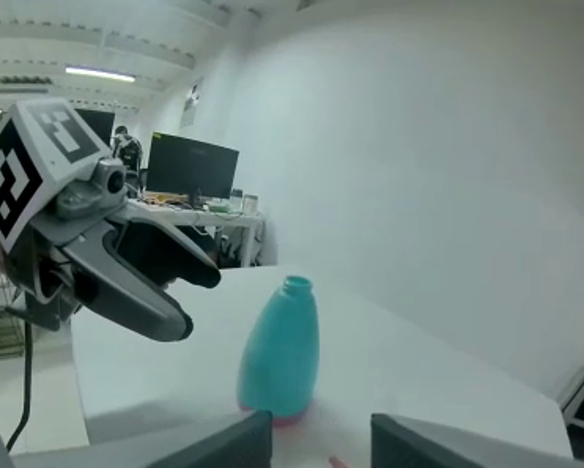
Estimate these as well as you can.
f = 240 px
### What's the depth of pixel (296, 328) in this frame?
17.9 cm

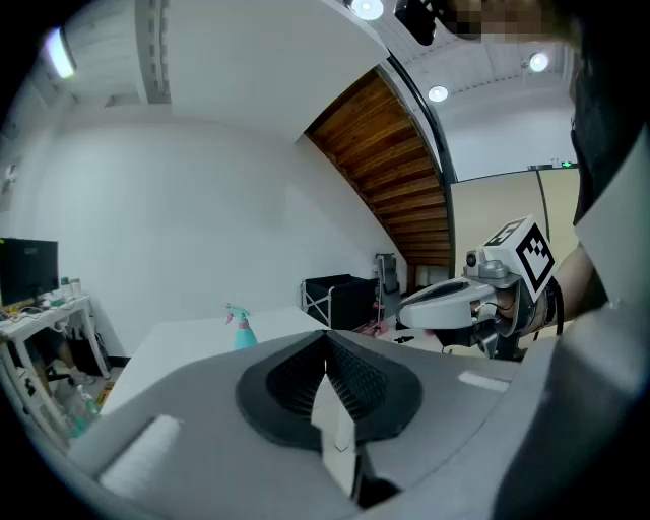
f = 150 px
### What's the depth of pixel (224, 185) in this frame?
119.7 cm

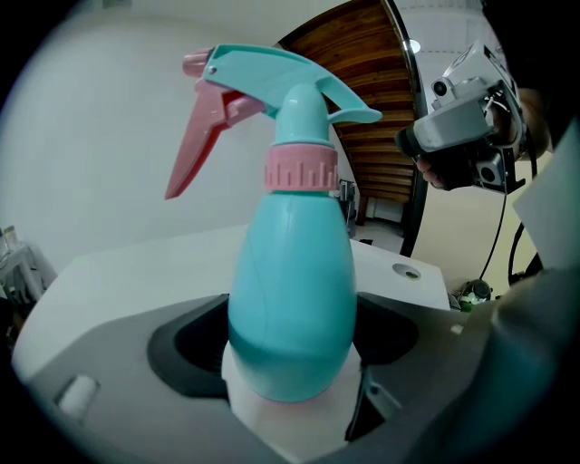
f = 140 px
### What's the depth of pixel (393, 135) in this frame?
142.4 cm

